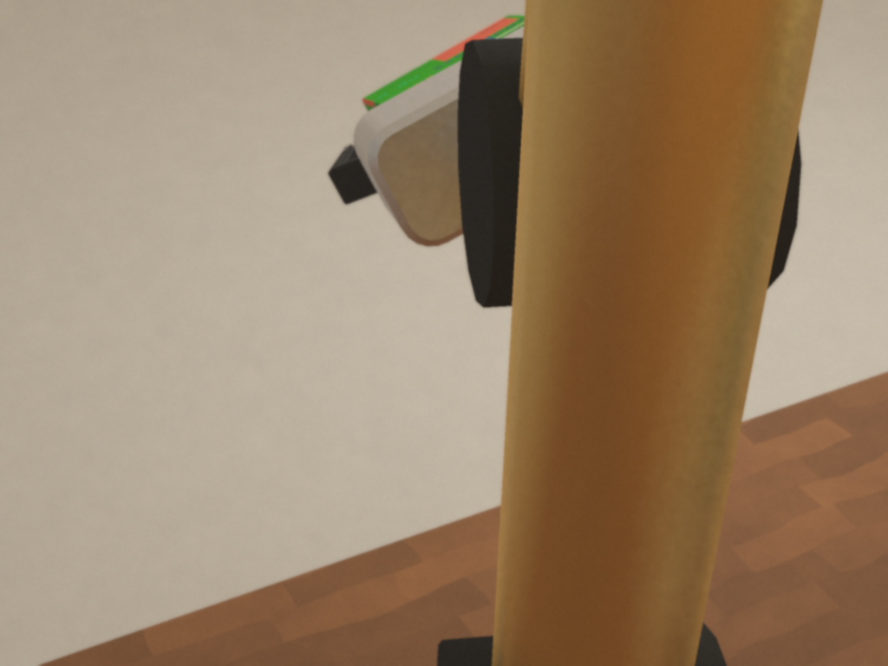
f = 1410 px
- what depth is the surface at [247, 605] at
A. 130 cm
B. 74 cm
- B
- How far away from the viewer does the surface at [123, 416] sit?
A. 384 cm
B. 193 cm
- B
- Is the camera closer to the surface at [196, 55] than to the surface at [462, 137]?
A. Yes
B. No
- B
- Which is farther out, the surface at [505, 323] or the surface at [523, 566]?
A. the surface at [505, 323]
B. the surface at [523, 566]
- A
- How far from the camera would you say the surface at [204, 229] is?
A. 237 cm
B. 117 cm
- A
- How far apart are the surface at [462, 137] and the surface at [204, 229] in real space, point to point?
A. 193 cm
B. 88 cm
- A
